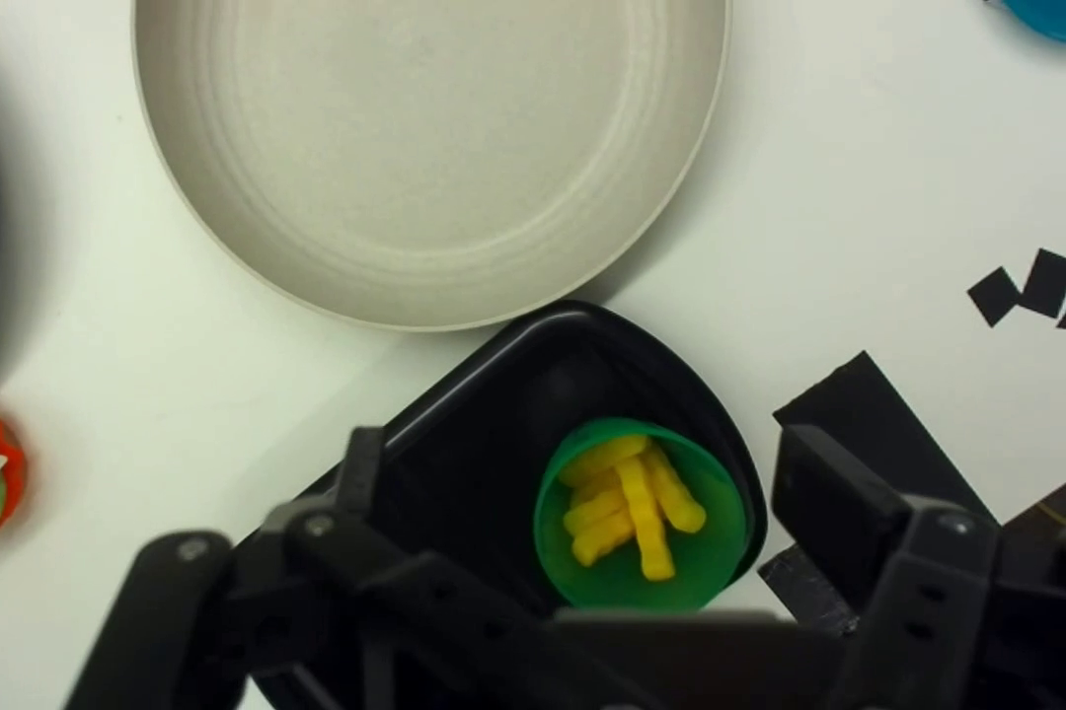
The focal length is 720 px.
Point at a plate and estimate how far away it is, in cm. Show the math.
Pixel: (427, 151)
Edges: (166, 165), (689, 165)
Span in the image = 689 − 166 = 523 px
Real span ≈ 22.3 cm
Depth = focal length × real span / span in the image = 720 × 22.3 / 523 = 30.7 cm
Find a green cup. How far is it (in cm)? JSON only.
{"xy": [612, 585], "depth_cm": 30.3}
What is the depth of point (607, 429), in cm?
29.0
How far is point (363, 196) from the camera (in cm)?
33.9
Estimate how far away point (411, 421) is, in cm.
33.2
